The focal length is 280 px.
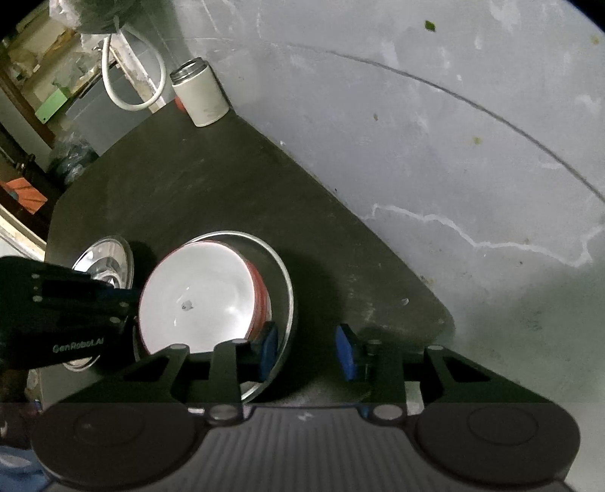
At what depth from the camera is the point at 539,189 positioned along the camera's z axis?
0.223 feet

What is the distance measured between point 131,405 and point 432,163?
0.470ft

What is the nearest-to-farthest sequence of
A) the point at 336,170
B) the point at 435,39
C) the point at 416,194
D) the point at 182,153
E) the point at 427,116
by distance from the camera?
the point at 435,39
the point at 427,116
the point at 416,194
the point at 336,170
the point at 182,153

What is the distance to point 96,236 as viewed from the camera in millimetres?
343

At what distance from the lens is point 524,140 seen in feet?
0.205

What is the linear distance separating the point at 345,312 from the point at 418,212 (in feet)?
0.288

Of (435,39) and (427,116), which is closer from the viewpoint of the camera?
(435,39)

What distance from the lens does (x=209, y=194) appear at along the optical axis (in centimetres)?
30.5

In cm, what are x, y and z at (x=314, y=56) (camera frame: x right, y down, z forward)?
(0.4, -11.8, 13.0)

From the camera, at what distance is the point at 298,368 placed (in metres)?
0.187

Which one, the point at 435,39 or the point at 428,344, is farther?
the point at 428,344

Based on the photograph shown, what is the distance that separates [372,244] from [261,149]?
19.3 centimetres

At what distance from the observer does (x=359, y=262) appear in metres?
0.216

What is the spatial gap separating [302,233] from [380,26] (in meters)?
0.182

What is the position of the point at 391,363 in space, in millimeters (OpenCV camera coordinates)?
(26, 32, 80)

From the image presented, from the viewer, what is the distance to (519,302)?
110 millimetres

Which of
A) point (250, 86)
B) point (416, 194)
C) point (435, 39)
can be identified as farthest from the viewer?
point (250, 86)

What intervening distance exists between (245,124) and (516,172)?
376mm

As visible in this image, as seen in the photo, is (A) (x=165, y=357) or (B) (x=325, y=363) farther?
(B) (x=325, y=363)

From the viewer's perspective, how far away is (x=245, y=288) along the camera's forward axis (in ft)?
0.514

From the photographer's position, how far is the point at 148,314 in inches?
6.27

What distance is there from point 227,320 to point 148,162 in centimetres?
38.3

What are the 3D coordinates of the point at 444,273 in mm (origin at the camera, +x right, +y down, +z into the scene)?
(90, 8, 169)
